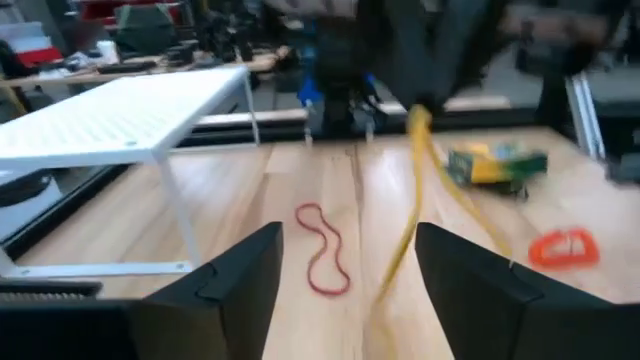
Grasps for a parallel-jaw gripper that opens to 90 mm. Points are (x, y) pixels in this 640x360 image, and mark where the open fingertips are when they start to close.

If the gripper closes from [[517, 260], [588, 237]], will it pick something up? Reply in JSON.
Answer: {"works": true}

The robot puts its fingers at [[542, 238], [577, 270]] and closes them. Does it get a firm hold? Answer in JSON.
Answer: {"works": true}

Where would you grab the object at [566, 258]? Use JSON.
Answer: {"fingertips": [[536, 229], [615, 280]]}

